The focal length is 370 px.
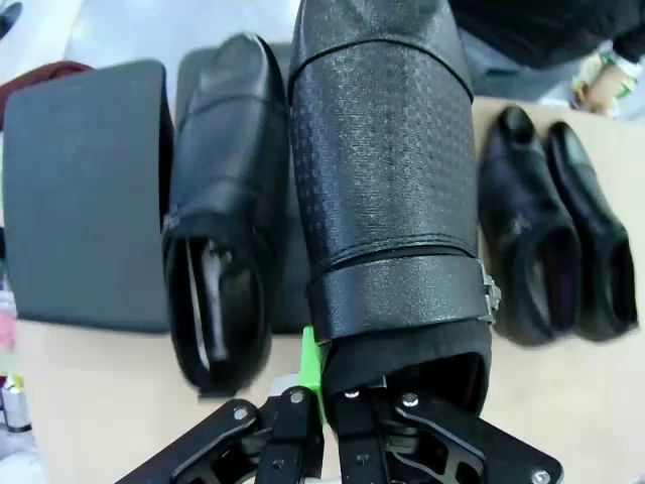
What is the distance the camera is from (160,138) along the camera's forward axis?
288 millimetres

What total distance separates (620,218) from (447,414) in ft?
1.64

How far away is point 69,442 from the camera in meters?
0.35

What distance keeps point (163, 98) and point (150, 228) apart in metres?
0.12

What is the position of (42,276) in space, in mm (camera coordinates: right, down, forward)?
(-291, 30, 296)

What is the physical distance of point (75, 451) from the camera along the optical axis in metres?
0.35

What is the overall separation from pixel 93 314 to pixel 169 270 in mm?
161

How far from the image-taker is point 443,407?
0.312ft

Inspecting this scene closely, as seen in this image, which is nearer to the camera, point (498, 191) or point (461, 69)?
point (461, 69)

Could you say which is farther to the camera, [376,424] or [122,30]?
[122,30]

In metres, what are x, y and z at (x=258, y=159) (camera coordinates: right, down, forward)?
(-0.044, -0.058, 0.235)

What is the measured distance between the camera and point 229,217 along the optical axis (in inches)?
8.03

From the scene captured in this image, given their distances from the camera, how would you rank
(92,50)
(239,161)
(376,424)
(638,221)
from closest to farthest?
1. (376,424)
2. (239,161)
3. (638,221)
4. (92,50)

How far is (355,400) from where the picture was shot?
0.346 feet

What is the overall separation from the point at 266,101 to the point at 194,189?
0.09 m

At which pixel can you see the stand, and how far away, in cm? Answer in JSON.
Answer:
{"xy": [86, 192], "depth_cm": 28.8}

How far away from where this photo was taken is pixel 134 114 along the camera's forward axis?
28.1 centimetres

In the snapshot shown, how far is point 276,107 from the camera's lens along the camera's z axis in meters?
0.26
